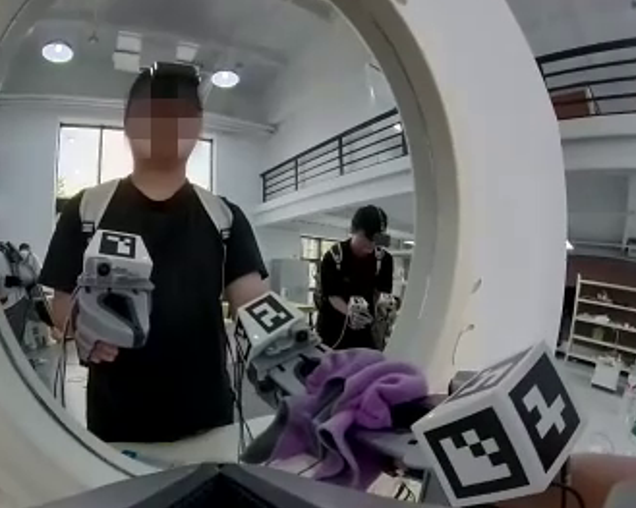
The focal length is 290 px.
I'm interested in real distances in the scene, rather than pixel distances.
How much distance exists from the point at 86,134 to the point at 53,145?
0.671 meters

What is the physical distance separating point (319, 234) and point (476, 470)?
634.8 cm

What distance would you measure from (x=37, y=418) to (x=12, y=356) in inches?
1.69

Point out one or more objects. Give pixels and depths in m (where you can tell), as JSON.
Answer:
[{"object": "cloth", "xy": [345, 404], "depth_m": 0.266}, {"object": "mirror", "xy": [184, 109]}]

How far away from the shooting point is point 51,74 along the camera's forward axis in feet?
11.675

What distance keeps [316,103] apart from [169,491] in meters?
6.021

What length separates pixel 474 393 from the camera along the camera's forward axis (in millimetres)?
165

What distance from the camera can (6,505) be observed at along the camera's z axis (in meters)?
0.064

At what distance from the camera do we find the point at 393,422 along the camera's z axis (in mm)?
258

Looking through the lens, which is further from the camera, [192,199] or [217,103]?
[217,103]

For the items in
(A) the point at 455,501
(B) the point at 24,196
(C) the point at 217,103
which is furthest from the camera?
(C) the point at 217,103

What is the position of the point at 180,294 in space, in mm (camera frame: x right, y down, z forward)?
(-285, 78, 564)

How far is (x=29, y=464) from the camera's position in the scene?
8.0 cm

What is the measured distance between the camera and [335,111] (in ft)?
16.812

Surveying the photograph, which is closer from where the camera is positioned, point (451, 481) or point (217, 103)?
point (451, 481)

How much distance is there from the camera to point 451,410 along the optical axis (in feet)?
0.523

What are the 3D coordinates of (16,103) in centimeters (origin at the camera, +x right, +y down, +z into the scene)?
(-501.6, -324.6, 342.2)

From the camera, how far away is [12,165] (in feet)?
11.045
